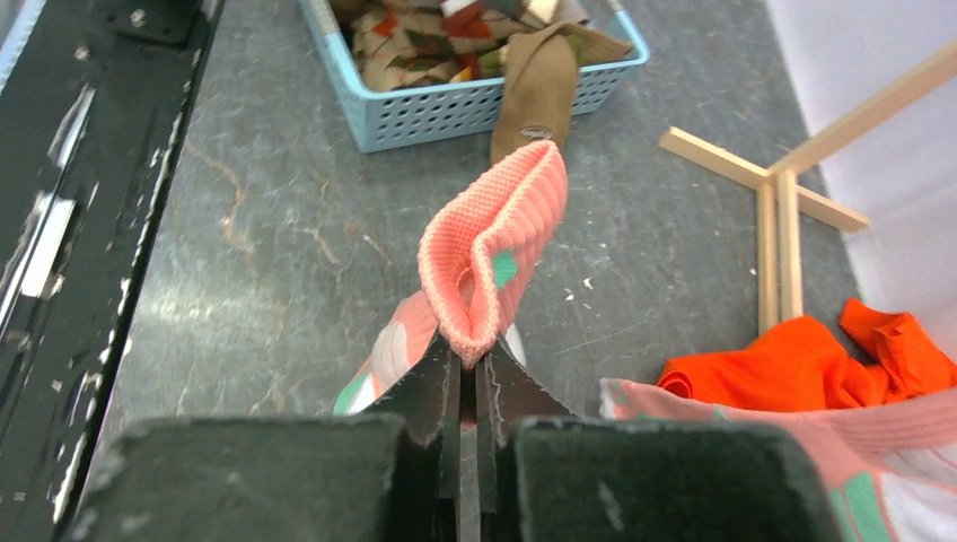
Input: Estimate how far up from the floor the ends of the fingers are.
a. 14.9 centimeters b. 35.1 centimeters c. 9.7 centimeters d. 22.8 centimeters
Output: d.
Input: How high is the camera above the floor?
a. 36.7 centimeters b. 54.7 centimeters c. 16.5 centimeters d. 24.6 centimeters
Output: a.
